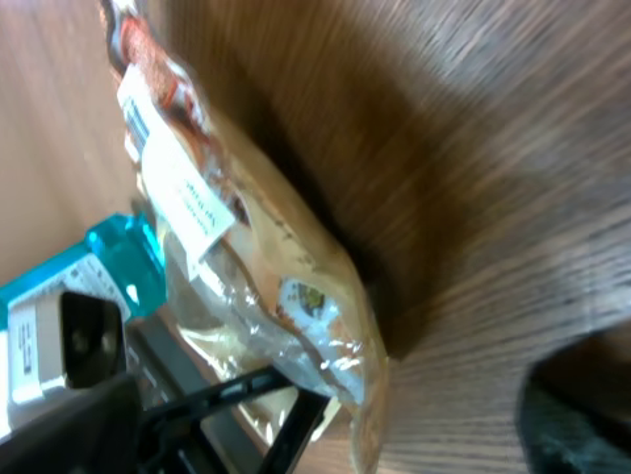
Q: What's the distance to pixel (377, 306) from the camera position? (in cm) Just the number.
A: 12.6
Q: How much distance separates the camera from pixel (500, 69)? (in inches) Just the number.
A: 2.5
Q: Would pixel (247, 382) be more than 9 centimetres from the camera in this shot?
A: Yes
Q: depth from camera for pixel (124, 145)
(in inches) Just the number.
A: 9.6
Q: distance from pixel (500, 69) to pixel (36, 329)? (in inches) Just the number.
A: 7.5
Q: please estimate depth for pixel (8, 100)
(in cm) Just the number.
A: 52.9
